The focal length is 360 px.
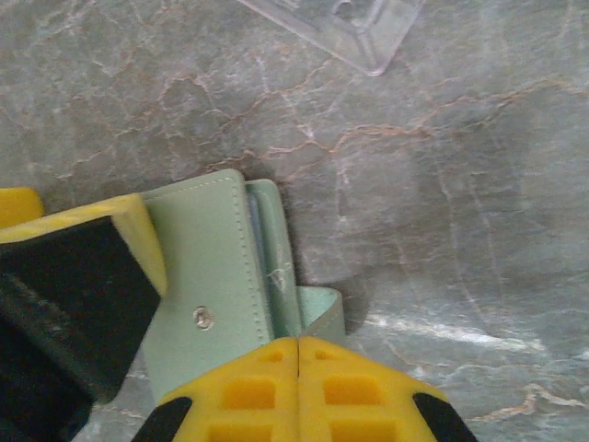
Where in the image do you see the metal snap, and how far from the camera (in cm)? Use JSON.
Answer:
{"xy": [203, 319], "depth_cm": 13.8}

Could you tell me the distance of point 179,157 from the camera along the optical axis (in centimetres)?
14.7

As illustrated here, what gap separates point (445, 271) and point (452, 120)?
4.7 cm

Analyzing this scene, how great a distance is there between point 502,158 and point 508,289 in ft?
0.13

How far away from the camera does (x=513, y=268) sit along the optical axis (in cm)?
10.6

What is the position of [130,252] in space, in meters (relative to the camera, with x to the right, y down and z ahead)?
(-0.053, 0.011, 0.114)

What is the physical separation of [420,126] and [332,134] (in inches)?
1.09

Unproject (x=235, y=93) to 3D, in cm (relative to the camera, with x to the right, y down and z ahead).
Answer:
(-2.3, -4.5, 13.0)

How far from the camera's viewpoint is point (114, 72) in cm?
15.1

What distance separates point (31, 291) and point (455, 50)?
0.420 ft

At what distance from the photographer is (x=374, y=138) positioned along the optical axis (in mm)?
114

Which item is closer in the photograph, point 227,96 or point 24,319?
point 24,319

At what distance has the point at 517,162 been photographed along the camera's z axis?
0.10 m

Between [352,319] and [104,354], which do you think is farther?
[352,319]

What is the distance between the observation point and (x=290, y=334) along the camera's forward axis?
135 mm

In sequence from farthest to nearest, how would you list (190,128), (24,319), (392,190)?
(190,128)
(392,190)
(24,319)

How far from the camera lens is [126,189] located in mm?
163

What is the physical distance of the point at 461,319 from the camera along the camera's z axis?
0.12m
